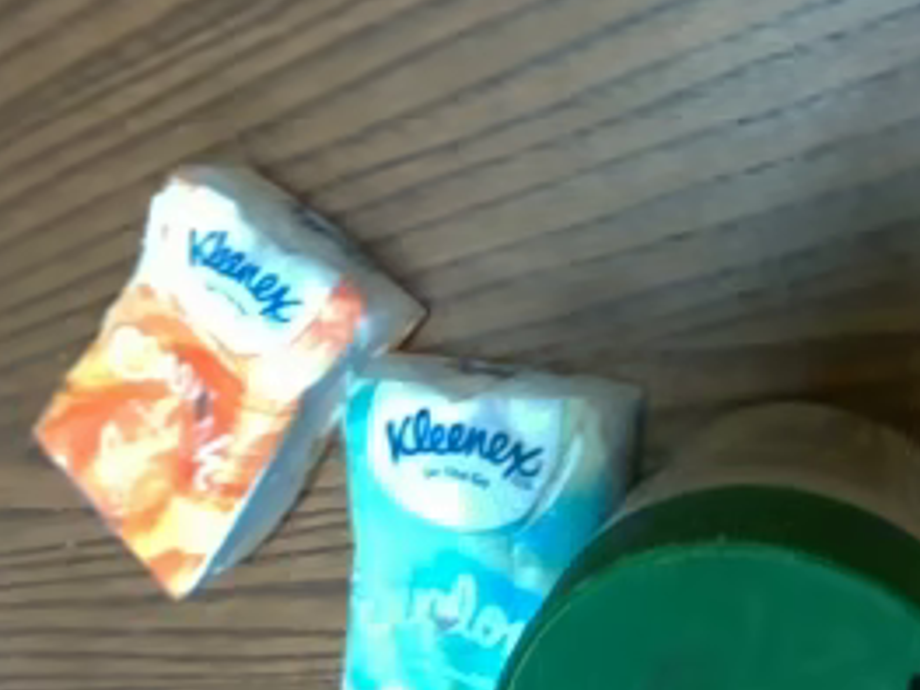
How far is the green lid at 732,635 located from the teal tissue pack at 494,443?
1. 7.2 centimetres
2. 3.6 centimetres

1.

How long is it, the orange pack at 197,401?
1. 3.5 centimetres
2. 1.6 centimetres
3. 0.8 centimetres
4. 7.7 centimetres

4.

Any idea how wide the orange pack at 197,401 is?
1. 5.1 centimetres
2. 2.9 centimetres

1.

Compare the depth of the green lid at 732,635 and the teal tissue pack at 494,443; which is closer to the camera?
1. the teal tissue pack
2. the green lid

2.

